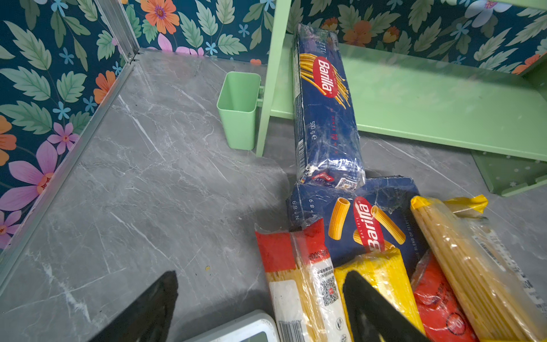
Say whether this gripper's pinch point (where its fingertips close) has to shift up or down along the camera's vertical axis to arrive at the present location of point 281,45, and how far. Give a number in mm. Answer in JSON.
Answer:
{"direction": "up", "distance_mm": 173}

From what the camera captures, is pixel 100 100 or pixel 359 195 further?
pixel 100 100

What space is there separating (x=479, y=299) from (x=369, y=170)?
230 mm

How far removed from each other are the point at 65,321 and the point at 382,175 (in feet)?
1.780

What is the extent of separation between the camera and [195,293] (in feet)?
0.876

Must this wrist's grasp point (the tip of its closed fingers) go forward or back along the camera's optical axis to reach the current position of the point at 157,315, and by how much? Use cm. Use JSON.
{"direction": "back", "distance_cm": 1.8}

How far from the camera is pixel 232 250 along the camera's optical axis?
29.7 centimetres

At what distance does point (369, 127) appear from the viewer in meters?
0.273

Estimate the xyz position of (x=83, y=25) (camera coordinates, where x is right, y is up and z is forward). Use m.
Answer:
(-0.387, 0.299, 0.413)

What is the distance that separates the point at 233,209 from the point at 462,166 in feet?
1.652

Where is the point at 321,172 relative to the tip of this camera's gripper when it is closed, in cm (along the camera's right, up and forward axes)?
(6.2, 5.1, 10.4)

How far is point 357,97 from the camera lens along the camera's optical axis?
0.972 ft

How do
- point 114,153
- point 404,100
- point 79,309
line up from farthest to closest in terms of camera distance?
1. point 114,153
2. point 404,100
3. point 79,309

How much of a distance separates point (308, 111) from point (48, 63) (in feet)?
1.595

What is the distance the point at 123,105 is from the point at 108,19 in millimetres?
228

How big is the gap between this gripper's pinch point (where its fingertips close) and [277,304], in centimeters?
15.0

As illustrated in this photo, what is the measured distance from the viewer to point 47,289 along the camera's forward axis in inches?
9.98

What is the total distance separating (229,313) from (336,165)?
23.0 cm

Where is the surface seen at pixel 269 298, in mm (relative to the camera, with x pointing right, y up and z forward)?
(10, -167, 272)

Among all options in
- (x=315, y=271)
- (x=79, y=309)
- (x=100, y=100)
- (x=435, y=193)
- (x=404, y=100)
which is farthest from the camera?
(x=100, y=100)

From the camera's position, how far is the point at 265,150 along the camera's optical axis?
1.284 feet

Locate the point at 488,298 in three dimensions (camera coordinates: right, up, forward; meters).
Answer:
(0.239, -0.124, 0.201)

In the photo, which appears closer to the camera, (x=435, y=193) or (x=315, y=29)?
(x=315, y=29)

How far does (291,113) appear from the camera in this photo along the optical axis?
27.1cm

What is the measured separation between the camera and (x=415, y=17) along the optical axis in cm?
44.6

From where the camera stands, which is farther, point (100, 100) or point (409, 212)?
point (100, 100)

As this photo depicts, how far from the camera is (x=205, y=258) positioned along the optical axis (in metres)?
0.289
